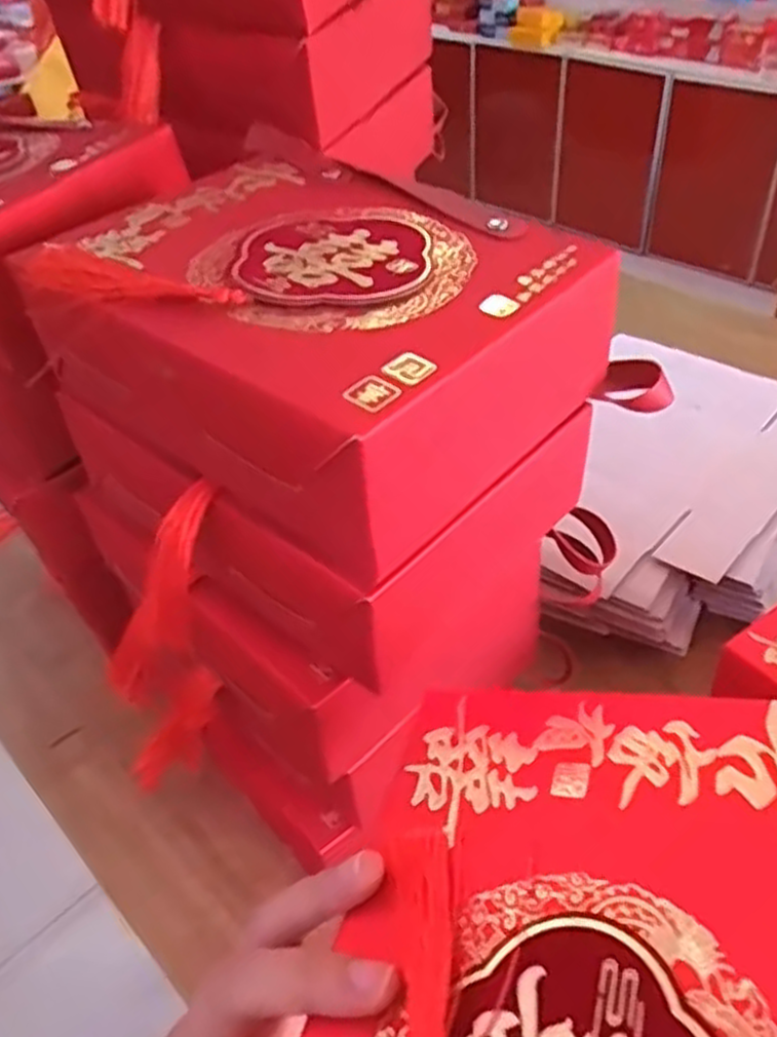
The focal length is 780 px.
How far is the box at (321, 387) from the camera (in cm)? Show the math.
Edges: (74, 230), (479, 500)
Actual span ≈ 18.1 cm
Span in the image = √((479 - 74)² + (500 - 230)²) = 487 px
Distance from the camera = focal length · actual span / span in the image = 780 · 18.1 / 487 = 29.0 cm
